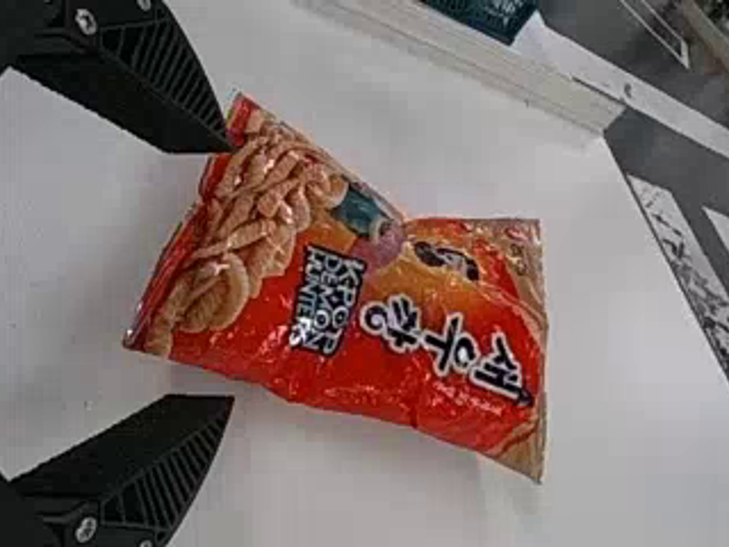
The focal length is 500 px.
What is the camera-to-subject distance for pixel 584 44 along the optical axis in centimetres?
346.8

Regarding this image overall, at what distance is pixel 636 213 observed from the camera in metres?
0.554

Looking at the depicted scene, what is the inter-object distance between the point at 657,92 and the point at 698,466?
168.38 inches

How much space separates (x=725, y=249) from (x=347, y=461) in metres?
3.160

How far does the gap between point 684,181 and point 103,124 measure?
3.440 metres

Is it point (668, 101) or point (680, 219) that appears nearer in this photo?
point (680, 219)

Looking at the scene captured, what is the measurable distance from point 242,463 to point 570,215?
1.287 ft

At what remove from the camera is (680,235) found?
2.440m

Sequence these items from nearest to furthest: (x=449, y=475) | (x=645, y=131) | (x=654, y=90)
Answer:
1. (x=449, y=475)
2. (x=645, y=131)
3. (x=654, y=90)

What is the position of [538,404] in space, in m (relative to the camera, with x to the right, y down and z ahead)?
(0.091, 0.068, 0.250)

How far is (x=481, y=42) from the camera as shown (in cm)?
52.3

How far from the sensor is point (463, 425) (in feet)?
0.788

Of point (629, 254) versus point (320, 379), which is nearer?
point (320, 379)

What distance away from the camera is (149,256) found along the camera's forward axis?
25.5 cm

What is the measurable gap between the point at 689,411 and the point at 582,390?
0.124 metres

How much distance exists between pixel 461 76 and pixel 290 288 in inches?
16.18

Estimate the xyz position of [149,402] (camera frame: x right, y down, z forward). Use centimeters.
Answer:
(-9.2, 5.5, 22.0)

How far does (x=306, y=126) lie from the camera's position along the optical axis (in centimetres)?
37.2

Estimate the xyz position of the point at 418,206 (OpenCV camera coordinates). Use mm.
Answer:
(42, -52, 379)

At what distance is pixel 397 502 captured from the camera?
24.6 cm

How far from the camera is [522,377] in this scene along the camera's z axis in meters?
0.248

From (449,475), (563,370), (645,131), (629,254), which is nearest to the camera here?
(449,475)

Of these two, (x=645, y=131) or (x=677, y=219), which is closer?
(x=677, y=219)
